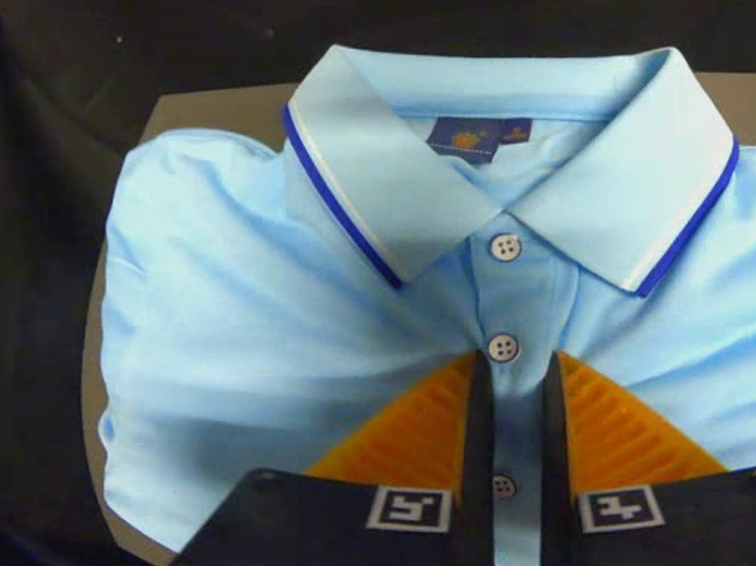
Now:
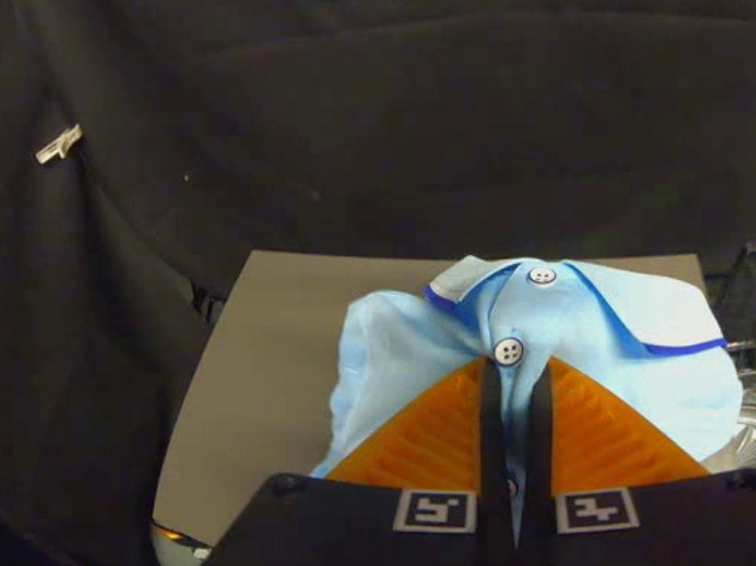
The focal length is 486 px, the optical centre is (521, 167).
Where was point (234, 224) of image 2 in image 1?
[172, 78]
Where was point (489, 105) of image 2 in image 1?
out of view
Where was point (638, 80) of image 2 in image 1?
out of view
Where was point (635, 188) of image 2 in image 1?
[652, 22]
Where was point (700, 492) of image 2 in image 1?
on the gripper
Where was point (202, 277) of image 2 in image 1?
hidden
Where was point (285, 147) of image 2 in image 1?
out of view
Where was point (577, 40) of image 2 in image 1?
out of view
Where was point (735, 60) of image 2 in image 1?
out of view
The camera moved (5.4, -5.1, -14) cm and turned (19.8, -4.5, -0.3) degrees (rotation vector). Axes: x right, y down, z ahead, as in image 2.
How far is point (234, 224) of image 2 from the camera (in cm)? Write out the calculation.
Match in image 1: (172, 78)
Lens distortion: too large to triangulate
Depth by eye ≈ 89.2 cm
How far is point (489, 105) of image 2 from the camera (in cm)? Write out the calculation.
Match in image 1: out of view, so can't triangulate
Depth by eye ≈ 75.3 cm
